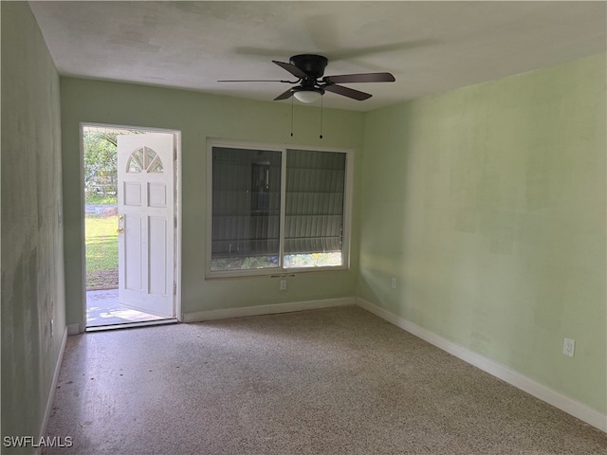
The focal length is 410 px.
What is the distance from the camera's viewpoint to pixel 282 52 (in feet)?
9.27

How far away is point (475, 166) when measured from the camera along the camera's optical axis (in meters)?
3.55

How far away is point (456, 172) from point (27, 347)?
341 cm

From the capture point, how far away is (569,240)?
2818 mm

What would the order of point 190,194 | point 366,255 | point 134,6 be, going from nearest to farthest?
1. point 134,6
2. point 190,194
3. point 366,255

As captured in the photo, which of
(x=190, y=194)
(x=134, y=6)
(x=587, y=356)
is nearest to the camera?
(x=134, y=6)

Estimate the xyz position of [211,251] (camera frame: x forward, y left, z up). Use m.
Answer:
(4.54, 1.01, -0.27)

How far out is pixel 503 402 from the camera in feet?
9.66

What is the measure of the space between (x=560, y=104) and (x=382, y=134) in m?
2.08

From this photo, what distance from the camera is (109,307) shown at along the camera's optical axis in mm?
4949

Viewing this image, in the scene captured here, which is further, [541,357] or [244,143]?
[244,143]

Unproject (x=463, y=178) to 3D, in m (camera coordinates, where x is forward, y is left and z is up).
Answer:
(3.67, -1.42, 0.43)

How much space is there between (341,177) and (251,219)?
1.27 m

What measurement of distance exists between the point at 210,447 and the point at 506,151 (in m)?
2.97

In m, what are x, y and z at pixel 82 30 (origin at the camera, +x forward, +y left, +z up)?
(2.54, 1.36, 1.21)

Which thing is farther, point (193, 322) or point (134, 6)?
point (193, 322)

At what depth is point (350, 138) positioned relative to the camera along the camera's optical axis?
16.5ft

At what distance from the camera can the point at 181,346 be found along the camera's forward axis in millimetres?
3768

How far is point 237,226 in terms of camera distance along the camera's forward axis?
15.4 feet

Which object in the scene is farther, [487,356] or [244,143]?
[244,143]

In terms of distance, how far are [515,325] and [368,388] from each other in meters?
1.25

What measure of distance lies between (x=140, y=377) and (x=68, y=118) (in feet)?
7.94

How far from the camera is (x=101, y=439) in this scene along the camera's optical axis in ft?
7.80
